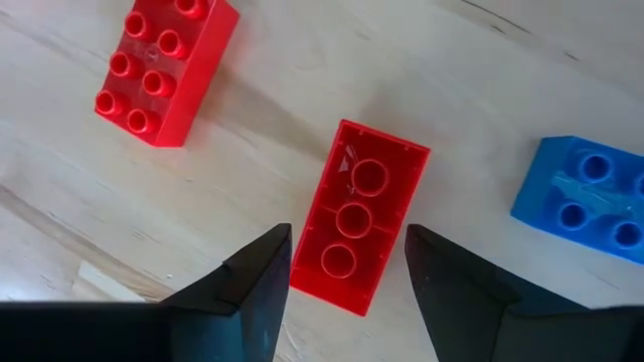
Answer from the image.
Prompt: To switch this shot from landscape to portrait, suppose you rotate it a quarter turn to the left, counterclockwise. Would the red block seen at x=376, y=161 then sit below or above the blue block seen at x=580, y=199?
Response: Below

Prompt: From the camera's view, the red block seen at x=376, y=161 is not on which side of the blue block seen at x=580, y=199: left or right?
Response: Right

